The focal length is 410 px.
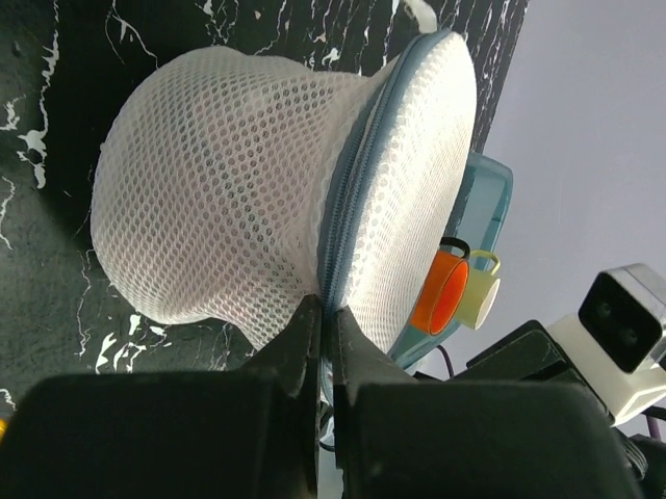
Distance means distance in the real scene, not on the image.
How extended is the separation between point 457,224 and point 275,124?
60.6cm

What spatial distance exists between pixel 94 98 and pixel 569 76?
2.304 ft

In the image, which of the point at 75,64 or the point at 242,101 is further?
the point at 75,64

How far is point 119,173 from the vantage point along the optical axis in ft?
0.551

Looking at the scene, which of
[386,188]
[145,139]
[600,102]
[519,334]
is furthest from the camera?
[600,102]

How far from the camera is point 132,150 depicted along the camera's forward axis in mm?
166

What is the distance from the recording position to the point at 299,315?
11.7 centimetres

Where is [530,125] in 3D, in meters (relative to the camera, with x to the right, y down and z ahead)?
(0.333, -0.218, 0.686)

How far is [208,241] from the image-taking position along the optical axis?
15.8 centimetres

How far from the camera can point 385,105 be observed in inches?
5.11

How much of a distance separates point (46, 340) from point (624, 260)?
2.432 ft

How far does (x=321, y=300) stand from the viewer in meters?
0.133

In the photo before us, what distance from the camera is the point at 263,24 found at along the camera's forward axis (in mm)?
258

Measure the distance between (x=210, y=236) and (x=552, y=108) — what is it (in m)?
0.692

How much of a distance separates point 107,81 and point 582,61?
0.703 meters

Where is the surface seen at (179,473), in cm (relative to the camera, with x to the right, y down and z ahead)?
(-1.3, 1.8, 3.3)

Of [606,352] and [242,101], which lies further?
[606,352]

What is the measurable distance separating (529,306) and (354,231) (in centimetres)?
68.9

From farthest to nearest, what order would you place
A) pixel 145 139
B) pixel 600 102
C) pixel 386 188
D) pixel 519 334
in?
pixel 600 102 → pixel 519 334 → pixel 145 139 → pixel 386 188

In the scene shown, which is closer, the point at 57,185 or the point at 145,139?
the point at 145,139

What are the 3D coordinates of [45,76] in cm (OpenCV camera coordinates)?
(-12.8, -7.8, 17.7)

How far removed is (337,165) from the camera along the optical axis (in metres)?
0.127

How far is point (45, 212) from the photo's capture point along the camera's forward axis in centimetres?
19.5
